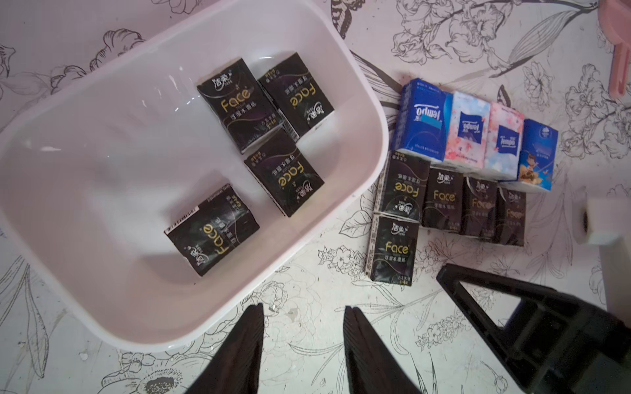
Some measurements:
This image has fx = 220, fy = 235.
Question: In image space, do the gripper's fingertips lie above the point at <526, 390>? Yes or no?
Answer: yes

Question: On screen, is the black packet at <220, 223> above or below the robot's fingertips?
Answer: above

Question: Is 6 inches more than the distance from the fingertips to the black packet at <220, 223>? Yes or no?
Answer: yes

